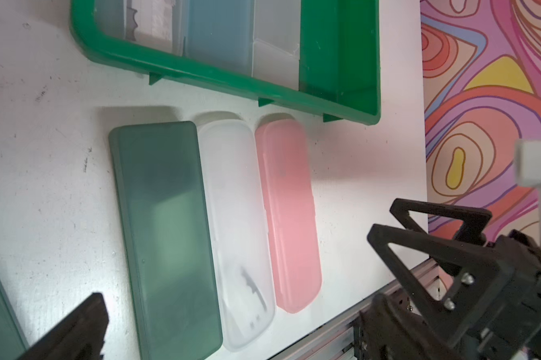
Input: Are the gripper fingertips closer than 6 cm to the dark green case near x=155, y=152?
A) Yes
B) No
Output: B
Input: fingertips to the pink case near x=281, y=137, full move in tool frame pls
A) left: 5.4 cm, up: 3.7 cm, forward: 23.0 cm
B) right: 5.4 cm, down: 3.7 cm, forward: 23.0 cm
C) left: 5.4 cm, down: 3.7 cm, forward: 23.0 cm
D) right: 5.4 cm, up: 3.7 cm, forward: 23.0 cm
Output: B
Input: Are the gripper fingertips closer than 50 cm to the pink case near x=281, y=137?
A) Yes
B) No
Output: A
